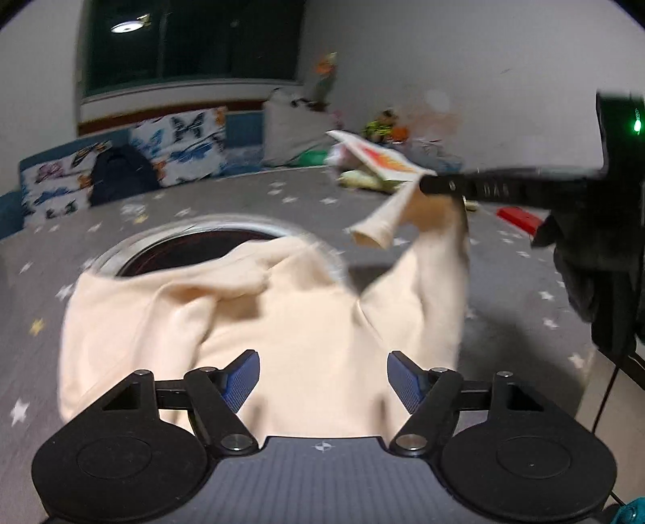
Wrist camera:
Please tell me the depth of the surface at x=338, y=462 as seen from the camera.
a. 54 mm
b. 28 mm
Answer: a.
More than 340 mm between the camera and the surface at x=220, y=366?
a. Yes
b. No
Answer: b.
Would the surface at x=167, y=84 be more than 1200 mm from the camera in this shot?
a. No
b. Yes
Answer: b.
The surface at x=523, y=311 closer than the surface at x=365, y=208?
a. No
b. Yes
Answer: b.
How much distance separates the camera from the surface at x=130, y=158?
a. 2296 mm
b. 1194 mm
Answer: b.
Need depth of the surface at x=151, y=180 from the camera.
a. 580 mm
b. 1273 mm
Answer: b.
